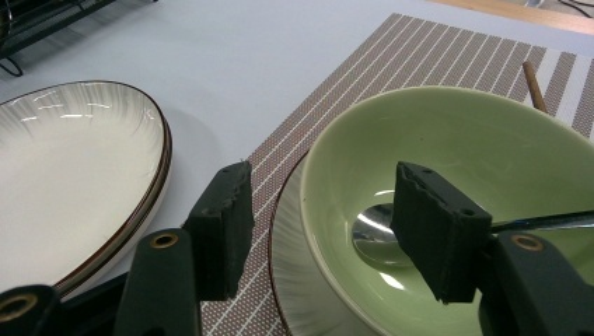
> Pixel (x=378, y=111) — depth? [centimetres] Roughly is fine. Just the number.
15
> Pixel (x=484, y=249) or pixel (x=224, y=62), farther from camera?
pixel (x=224, y=62)
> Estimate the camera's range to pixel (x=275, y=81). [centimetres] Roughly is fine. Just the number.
28
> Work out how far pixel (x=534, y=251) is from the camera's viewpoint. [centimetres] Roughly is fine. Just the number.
6
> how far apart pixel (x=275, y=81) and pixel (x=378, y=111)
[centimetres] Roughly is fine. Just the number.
15
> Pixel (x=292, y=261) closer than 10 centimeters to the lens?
no
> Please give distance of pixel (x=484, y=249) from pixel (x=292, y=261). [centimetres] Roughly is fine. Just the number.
10
